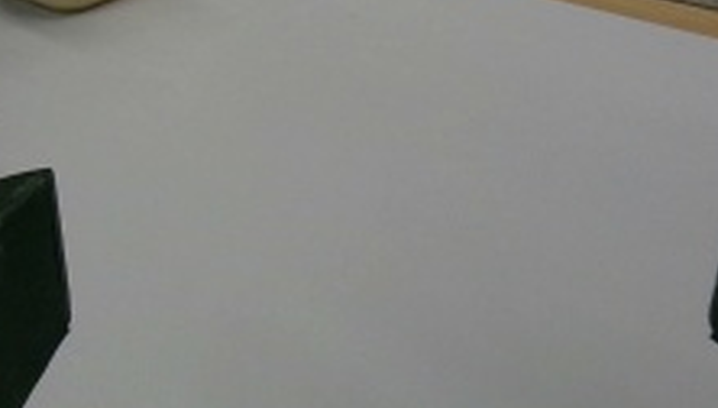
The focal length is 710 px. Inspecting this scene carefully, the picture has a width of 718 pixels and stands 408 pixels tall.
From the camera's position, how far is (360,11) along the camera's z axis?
1.316 ft

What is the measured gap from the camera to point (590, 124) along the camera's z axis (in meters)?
0.306

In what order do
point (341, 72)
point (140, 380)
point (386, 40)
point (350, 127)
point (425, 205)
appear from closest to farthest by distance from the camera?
point (140, 380), point (425, 205), point (350, 127), point (341, 72), point (386, 40)

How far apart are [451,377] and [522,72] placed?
190mm

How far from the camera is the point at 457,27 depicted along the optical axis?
1.268ft

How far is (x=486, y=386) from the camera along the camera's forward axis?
0.649 feet

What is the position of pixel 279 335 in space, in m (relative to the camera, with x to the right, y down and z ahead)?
(-0.024, 0.038, 0.210)

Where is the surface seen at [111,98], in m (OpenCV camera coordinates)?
(-0.115, -0.049, 0.317)

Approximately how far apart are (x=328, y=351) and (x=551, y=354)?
6.4cm

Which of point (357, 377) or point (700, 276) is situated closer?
point (357, 377)

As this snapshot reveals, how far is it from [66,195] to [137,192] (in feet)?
0.087

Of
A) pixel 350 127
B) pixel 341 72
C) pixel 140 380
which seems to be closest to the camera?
pixel 140 380

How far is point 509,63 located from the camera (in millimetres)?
352

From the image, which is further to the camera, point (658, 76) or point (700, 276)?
point (658, 76)

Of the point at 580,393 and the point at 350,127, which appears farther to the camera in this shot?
the point at 350,127

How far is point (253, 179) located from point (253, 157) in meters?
0.015

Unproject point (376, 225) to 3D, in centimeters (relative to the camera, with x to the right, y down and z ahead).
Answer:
(0.6, 0.7, 25.1)

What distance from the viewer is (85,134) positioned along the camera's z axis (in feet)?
0.960

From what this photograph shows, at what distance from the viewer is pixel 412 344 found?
209 millimetres

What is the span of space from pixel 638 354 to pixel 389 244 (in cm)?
8.3

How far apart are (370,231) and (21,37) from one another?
24.4cm

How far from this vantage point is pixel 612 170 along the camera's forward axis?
28.0 centimetres

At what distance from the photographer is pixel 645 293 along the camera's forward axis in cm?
22.7
